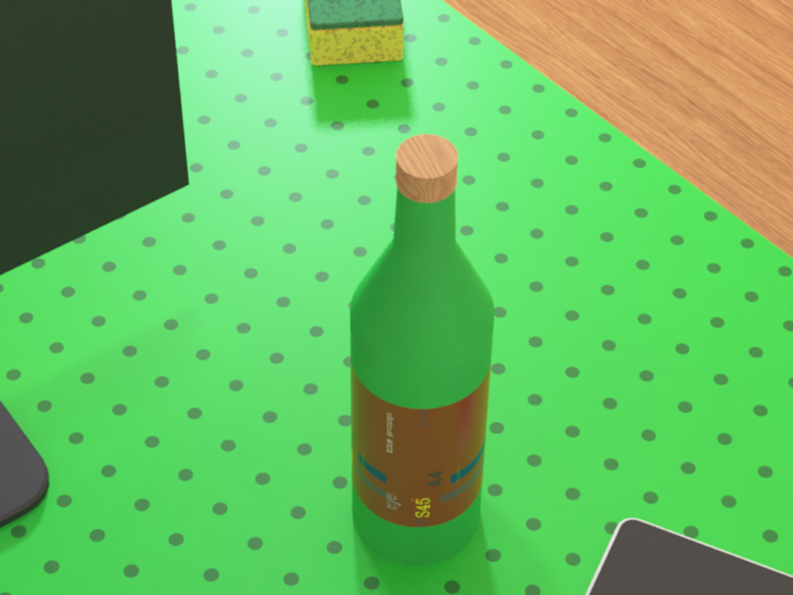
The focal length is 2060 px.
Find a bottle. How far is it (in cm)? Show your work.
Location: (420, 373)
Edges: (350, 350), (491, 350)
Apparent span = 491 - 350 = 141 px
Physical span ≈ 7.4 cm
Distance = focal length * physical span / apparent span = 2060 * 7.4 / 141 = 108.1 cm
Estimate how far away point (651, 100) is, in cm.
240.8
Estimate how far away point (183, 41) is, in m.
1.49
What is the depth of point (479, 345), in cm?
106.6
